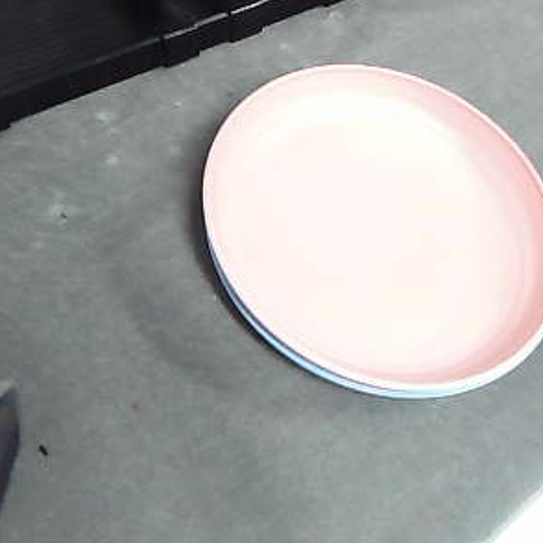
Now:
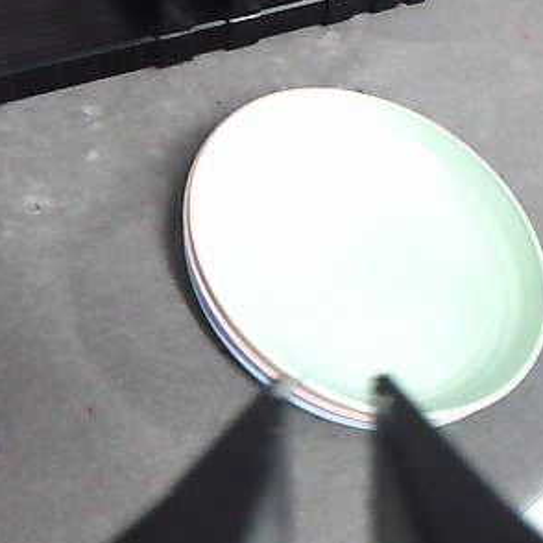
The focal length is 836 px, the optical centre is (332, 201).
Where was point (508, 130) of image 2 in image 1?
[522, 89]
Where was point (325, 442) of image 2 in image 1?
[368, 414]
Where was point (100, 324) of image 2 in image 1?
[136, 322]
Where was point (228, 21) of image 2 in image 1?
[229, 13]
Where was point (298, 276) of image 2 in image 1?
[324, 256]
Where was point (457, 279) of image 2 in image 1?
[483, 243]
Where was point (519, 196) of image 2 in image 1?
[539, 154]
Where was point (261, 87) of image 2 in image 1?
[270, 74]
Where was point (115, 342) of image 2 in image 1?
[152, 338]
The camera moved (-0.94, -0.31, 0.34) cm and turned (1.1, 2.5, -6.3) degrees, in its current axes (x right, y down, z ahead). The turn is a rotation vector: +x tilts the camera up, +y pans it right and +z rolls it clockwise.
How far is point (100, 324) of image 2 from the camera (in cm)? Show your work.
In image 1: (136, 322)
Lens distortion: small
Corrected for the turn = (136, 322) rotated by (-1.1, -2.5, 6.3) degrees = (83, 315)
Shift in x = 83 - 100 = -17 px
Pixels from centre = 83 - 332 = -249 px
Depth = (focal length * move right - pixels from centre * move ahead) / shift = (836 * (-0.94) - (-249) * 0.34) / (-17) = (-785.84 - (-84.66)) / (-17) = -701.18 / (-17) = 41.2 cm
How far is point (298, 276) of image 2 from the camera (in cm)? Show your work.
In image 1: (324, 256)
Lens distortion: small
Corrected for the turn = (324, 256) rotated by (-1.1, -2.5, 6.3) degrees = (281, 269)
Shift in x = 281 - 298 = -17 px
Pixels from centre = 281 - 332 = -51 px
Depth = (focal length * move right - pixels from centre * move ahead) / shift = (836 * (-0.94) - (-51) * 0.34) / (-17) = (-785.84 - (-17.34)) / (-17) = -768.5 / (-17) = 45.2 cm
